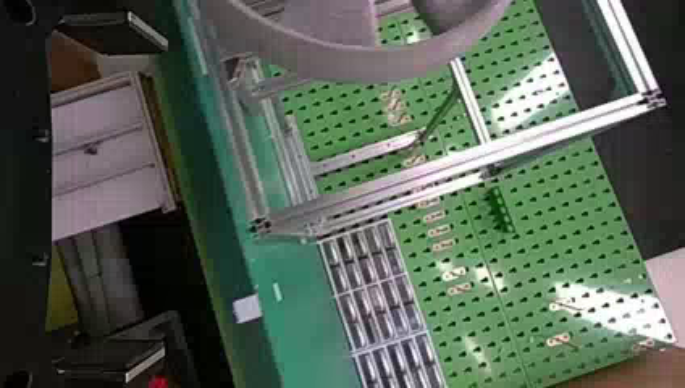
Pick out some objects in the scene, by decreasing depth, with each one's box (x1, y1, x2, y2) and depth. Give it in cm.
1. white paper label: [423, 210, 446, 225], 117.7 cm
2. white paper label: [428, 225, 451, 238], 117.1 cm
3. white paper label: [431, 239, 456, 252], 116.6 cm
4. aluminum profile frame: [247, 60, 318, 205], 116.6 cm
5. white paper label: [443, 267, 467, 281], 115.4 cm
6. green perforated board: [283, 0, 674, 388], 115.3 cm
7. white paper label: [448, 283, 472, 296], 114.9 cm
8. white paper label: [546, 333, 570, 348], 112.9 cm
9. white drawer cabinet: [52, 73, 176, 241], 84.7 cm
10. aluminum profile frame: [187, 11, 270, 223], 36.1 cm
11. aluminum profile frame: [255, 0, 666, 238], 34.8 cm

